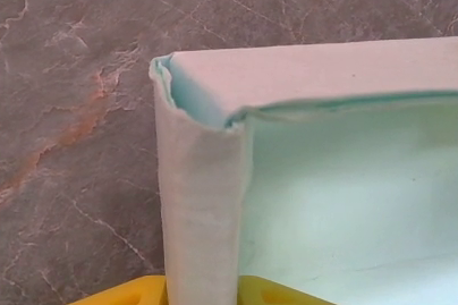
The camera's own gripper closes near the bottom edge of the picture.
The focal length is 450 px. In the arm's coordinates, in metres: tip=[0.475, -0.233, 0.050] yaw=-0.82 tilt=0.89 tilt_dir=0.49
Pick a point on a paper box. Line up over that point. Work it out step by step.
Paper box: pixel (435, 223)
Going straight down, the gripper lands at: (200, 296)
Offset right in the image ≈ 0.074 m
Offset up in the image ≈ 0.020 m
Image right, in the arm's axes = (cos(yaw), sin(yaw)) = (cos(-0.82), sin(-0.82)) = (0.682, -0.731)
Image up, in the arm's axes = (-sin(yaw), cos(yaw)) = (0.731, 0.682)
Move = offset right × image right + offset up × image up = 0.074 × (0.682, -0.731) + 0.020 × (0.731, 0.682) = (0.065, -0.040) m
New position = tip + move = (0.475, -0.233) + (0.065, -0.040) = (0.540, -0.273) m
Length of the move = √(0.065² + (-0.040)²) = 0.076 m
Lined up before moving (within 0.02 m)? 0.076 ≥ 0.02, so no
